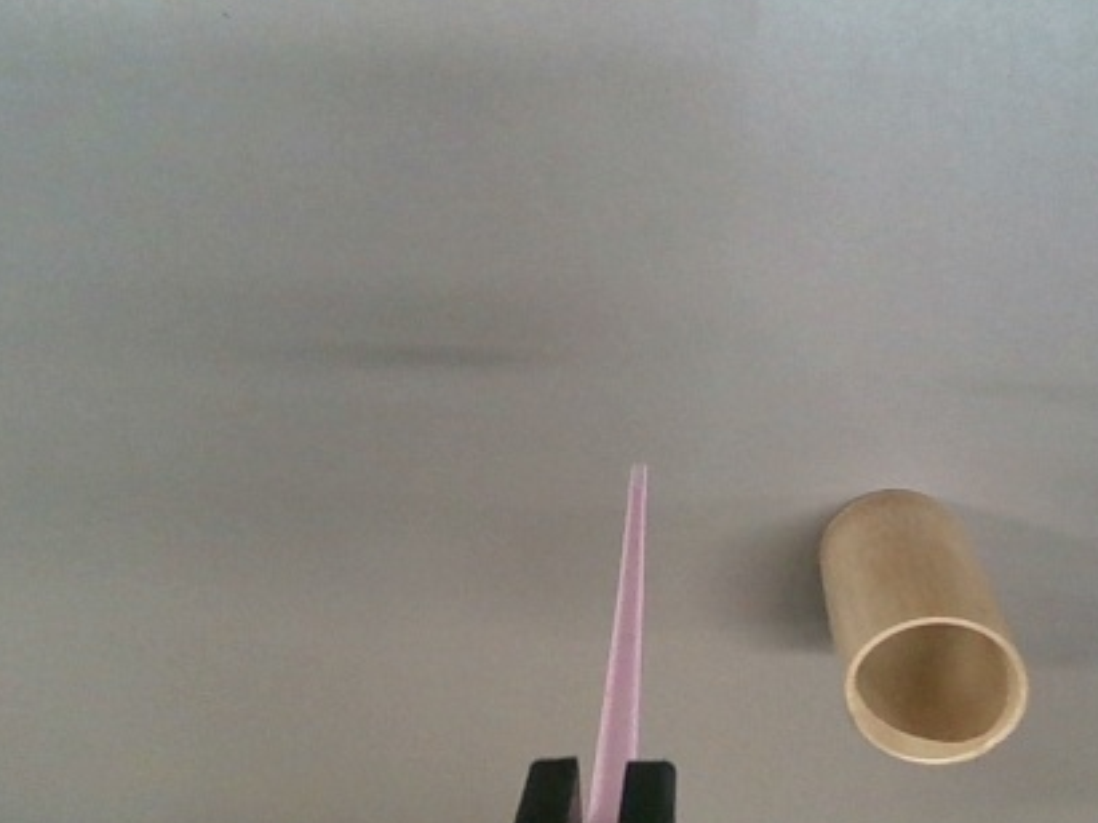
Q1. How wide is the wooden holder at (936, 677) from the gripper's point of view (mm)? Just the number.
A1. 77

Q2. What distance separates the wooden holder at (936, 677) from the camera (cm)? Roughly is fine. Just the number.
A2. 52

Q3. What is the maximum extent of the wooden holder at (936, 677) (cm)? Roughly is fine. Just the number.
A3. 14

